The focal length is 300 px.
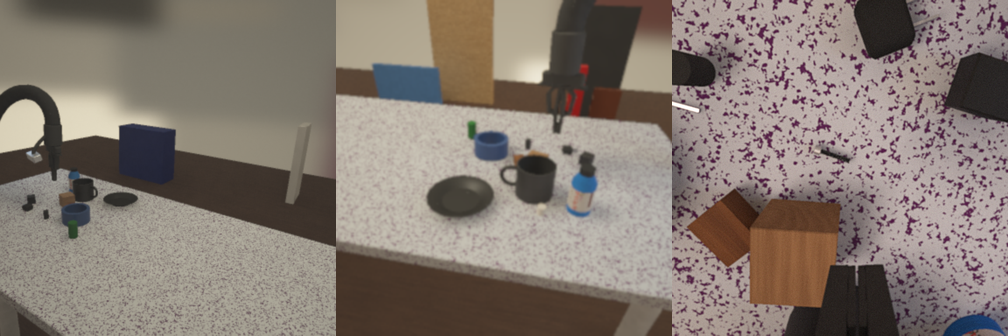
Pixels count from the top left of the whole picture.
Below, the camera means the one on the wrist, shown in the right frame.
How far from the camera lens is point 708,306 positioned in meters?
0.230

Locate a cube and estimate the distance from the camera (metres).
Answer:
(792, 252), 0.165 metres

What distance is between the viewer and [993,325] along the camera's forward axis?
0.217 metres

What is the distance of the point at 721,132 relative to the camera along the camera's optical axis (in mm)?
199

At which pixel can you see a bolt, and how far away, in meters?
(826, 153), 0.195 meters

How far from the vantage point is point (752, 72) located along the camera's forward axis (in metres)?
0.189

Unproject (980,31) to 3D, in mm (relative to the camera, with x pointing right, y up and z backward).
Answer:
(87, 84, -178)

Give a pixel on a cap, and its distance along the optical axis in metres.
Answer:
(685, 68), 0.161 metres

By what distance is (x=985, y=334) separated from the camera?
0.207 m

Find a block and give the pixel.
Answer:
[726,227]

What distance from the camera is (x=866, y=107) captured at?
191 mm

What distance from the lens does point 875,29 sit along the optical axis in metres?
0.160

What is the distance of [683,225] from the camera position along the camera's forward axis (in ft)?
0.705

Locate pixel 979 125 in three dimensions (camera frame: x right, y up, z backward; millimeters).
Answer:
(92, 29, -191)

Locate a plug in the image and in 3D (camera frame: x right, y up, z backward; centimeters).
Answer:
[886, 25], at (2.5, 7.6, -15.9)

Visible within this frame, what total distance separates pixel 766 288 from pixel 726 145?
0.305 ft
